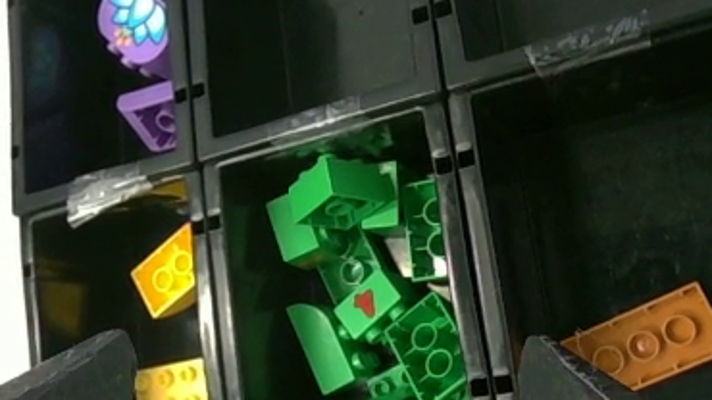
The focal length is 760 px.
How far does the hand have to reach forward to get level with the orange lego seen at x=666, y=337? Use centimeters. 9.8
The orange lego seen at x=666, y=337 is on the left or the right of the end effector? right
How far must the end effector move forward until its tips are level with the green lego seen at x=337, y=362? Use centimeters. 11.2
